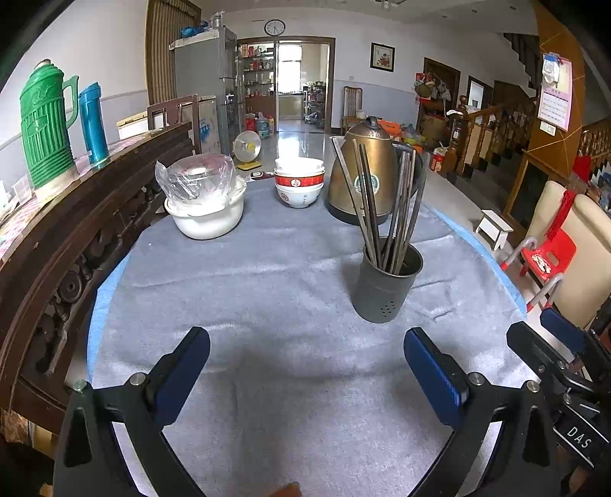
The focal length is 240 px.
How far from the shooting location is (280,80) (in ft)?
11.778

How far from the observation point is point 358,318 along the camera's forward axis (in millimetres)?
331

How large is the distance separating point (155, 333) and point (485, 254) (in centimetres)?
71.4

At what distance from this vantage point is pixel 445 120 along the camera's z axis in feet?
11.398

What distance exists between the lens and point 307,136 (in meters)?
3.804

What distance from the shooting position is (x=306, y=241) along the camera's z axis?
1.522 ft

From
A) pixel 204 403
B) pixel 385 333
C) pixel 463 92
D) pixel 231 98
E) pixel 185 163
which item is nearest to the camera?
pixel 204 403

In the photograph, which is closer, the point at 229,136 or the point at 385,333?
the point at 385,333

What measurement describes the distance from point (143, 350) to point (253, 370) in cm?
17.3

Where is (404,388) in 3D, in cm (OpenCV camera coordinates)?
(12.7, 15.9, 24.6)

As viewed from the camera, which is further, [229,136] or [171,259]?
[229,136]

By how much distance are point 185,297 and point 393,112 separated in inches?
196.11

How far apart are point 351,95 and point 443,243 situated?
4.346 meters

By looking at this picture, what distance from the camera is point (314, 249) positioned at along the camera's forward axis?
44.4cm

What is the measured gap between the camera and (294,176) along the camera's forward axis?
482 mm

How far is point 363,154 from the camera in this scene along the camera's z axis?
0.898 ft

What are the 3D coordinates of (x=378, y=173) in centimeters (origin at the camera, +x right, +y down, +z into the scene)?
(15.1, -18.2, 44.0)

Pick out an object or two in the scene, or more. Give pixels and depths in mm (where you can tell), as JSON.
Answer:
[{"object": "brass kettle", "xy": [344, 191]}, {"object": "worktop", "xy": [267, 275], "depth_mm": 391}, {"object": "stacked bowls", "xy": [300, 182], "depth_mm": 487}, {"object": "plastic bag", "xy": [204, 203], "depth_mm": 393}, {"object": "grey holder", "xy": [386, 287], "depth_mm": 274}, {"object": "chopsticks", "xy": [397, 215]}]
